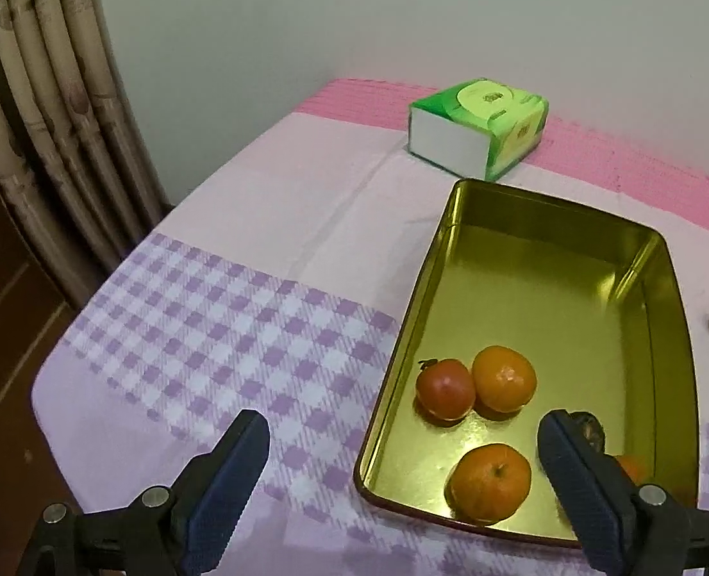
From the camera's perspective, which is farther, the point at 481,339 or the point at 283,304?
the point at 283,304

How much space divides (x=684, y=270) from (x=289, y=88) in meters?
0.657

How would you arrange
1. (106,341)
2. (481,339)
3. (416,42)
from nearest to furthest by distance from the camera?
(481,339), (106,341), (416,42)

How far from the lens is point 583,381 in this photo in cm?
22.3

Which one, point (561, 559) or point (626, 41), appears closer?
point (561, 559)

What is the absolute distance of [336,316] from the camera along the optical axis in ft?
0.891

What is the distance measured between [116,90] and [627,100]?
3.641 feet

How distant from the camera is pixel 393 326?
0.263 m

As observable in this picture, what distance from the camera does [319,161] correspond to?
0.406m

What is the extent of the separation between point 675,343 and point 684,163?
37.9 centimetres

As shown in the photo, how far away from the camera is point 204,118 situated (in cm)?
78.9

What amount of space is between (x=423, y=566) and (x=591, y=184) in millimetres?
397

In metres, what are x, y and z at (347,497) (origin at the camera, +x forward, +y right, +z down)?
(0.196, -0.007, 0.114)

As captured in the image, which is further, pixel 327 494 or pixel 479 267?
pixel 479 267

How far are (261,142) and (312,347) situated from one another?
29.8 centimetres

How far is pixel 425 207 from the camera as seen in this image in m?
0.343

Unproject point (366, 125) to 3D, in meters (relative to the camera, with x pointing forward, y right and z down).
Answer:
(0.454, 0.010, -0.198)

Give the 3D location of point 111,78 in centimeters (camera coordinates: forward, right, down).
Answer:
(77.4, -64.5, -53.9)

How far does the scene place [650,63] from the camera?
1.089 feet

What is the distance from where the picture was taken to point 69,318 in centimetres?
98.7

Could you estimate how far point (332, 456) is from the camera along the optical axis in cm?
21.1

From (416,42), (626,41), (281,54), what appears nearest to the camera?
(626,41)

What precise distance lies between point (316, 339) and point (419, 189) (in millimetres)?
182
